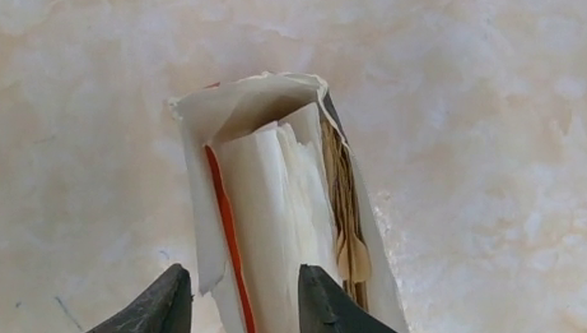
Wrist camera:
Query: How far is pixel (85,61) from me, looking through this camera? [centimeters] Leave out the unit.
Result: 31.0
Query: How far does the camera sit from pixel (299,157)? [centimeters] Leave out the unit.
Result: 19.7
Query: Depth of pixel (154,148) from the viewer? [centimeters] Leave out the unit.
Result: 31.1
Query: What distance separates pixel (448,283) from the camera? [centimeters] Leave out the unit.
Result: 31.8
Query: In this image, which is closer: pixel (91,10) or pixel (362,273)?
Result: pixel (362,273)
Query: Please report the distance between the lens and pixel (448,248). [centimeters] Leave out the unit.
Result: 31.9
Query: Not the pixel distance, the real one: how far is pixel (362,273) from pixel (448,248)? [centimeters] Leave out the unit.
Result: 13.0
